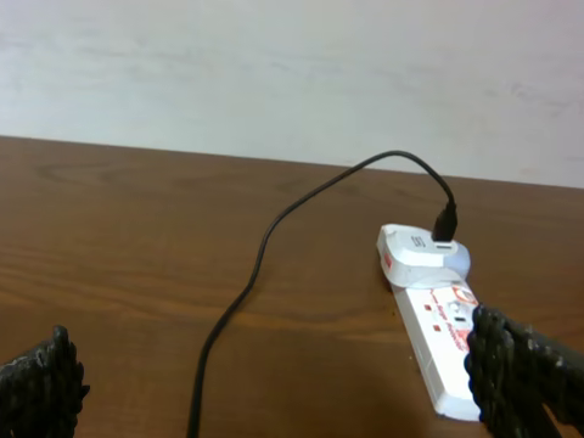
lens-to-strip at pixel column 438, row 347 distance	290 mm
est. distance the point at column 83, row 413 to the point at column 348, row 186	425 mm
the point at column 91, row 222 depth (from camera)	420 mm
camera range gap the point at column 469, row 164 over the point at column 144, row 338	335 mm
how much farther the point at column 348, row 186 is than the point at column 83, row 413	328 mm
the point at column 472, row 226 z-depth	507 mm
